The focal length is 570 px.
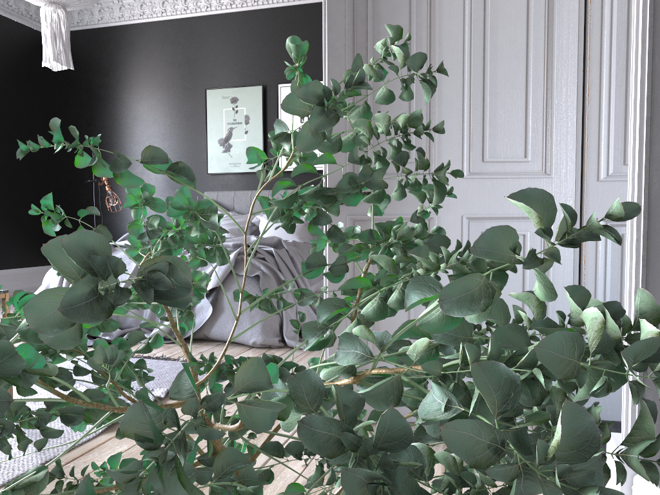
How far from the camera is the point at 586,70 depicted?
241 cm

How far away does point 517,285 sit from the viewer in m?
2.46

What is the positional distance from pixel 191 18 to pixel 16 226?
347 cm

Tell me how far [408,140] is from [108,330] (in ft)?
1.90

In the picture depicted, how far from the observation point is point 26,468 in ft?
6.66

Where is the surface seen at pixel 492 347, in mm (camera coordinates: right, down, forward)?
(97, 53, 342)

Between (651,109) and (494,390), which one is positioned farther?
(651,109)

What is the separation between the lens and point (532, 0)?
2383 mm

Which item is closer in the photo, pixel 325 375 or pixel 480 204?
pixel 325 375

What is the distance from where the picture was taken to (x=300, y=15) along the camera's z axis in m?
6.89

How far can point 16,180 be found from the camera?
728cm

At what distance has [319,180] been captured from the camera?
6950 millimetres

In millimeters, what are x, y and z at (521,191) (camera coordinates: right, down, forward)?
(112, -40, 334)

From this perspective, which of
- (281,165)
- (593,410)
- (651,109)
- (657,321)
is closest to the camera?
(657,321)

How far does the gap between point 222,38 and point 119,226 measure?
2831mm

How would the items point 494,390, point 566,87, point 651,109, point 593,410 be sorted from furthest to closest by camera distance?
1. point 566,87
2. point 651,109
3. point 593,410
4. point 494,390

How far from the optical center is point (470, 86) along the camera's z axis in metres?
2.42

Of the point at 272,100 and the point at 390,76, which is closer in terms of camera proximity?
the point at 390,76

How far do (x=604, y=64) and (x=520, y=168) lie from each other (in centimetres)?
54

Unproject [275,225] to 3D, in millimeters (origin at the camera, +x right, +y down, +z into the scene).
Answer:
(-604, -366, 6340)

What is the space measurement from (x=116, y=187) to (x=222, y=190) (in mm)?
1564

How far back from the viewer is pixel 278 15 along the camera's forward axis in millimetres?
6969

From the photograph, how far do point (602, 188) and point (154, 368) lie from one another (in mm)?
2619
